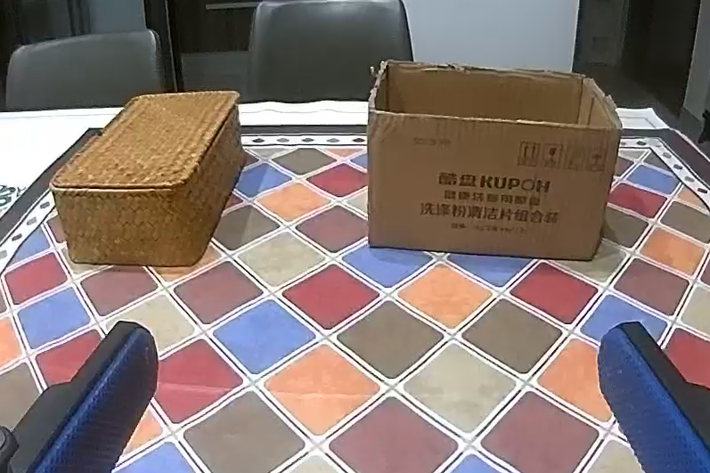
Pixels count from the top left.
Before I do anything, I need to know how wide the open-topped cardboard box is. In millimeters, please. 233 millimetres.
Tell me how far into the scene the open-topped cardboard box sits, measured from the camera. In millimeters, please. 487 millimetres.
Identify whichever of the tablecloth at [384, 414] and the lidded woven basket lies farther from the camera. The lidded woven basket.
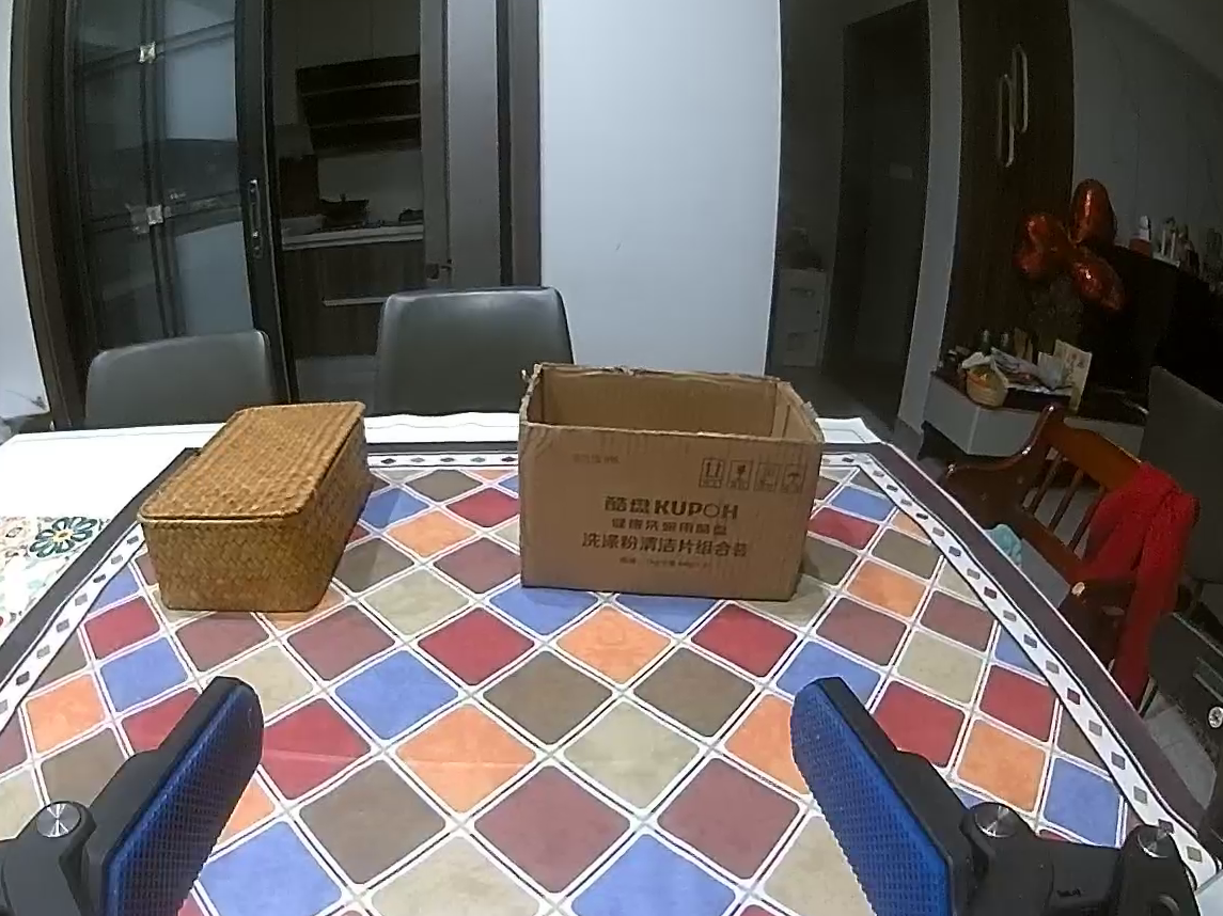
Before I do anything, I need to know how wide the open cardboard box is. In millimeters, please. 231 millimetres.
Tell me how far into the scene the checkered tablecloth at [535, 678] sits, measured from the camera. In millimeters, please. 458 millimetres.
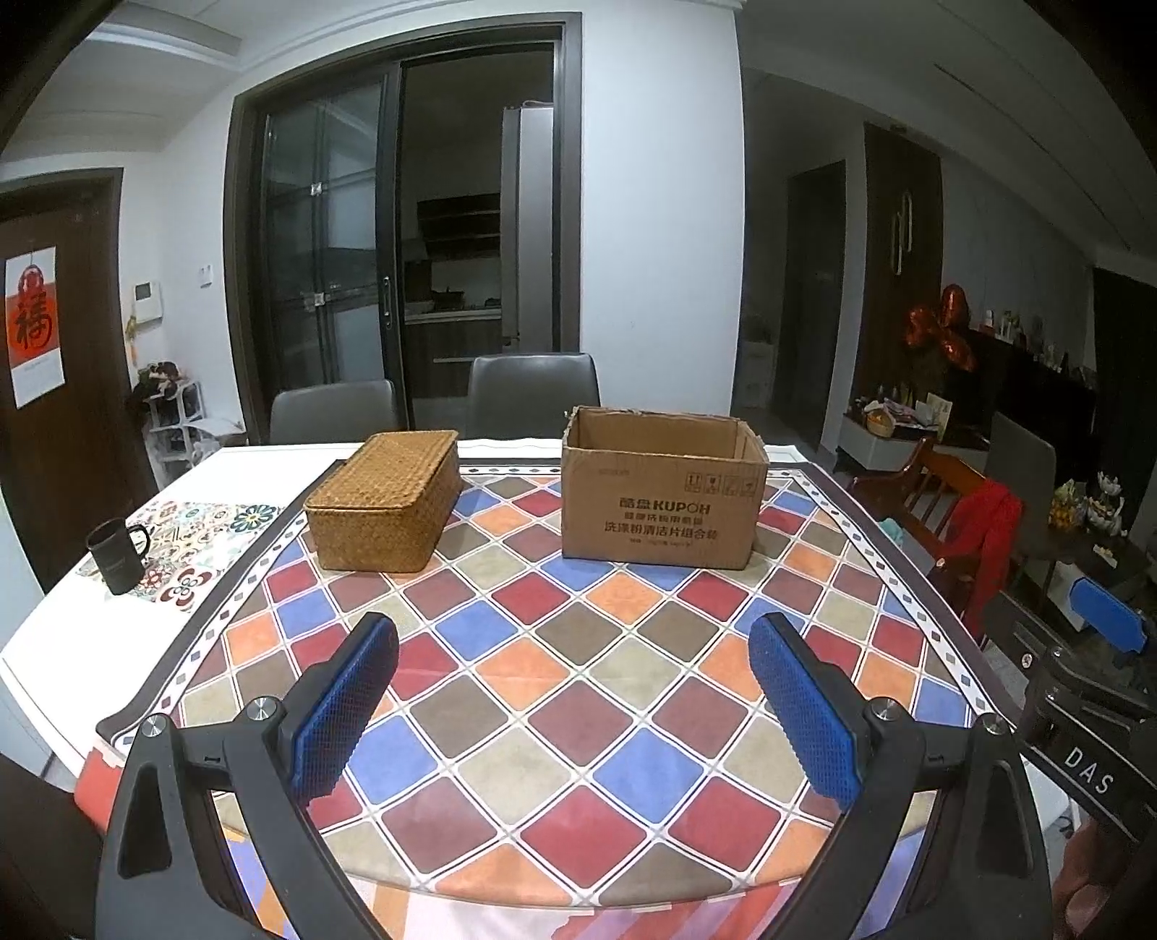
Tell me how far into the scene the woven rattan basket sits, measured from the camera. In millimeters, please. 496 millimetres.
